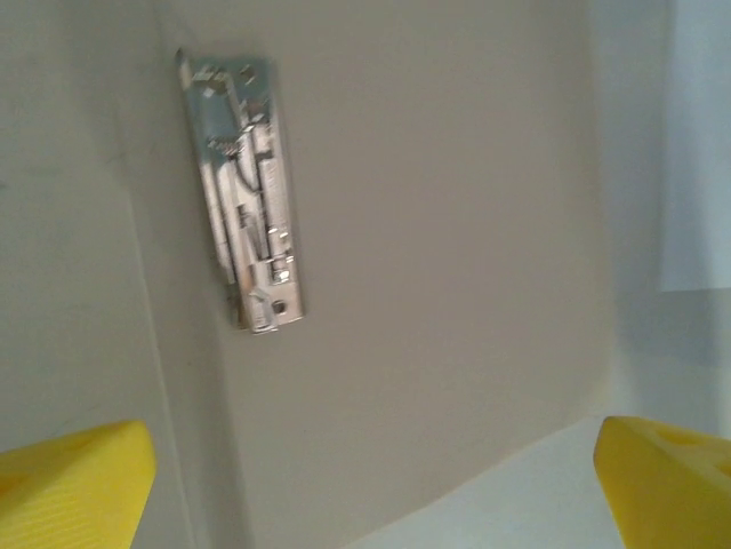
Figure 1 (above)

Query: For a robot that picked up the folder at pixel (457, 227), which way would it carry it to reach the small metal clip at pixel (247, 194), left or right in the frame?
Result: Left.
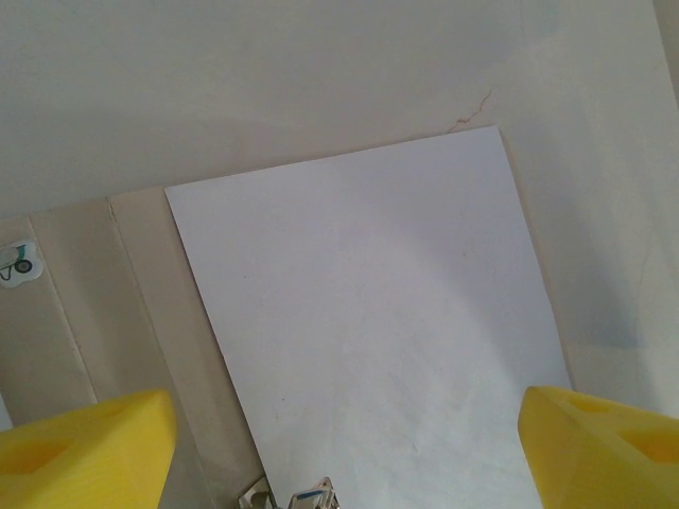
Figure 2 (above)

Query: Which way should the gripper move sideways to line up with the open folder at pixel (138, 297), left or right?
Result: Left.
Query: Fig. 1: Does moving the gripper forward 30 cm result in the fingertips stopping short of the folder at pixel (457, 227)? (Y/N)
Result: N.
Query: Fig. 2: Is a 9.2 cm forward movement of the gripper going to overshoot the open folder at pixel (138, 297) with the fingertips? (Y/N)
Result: Y.
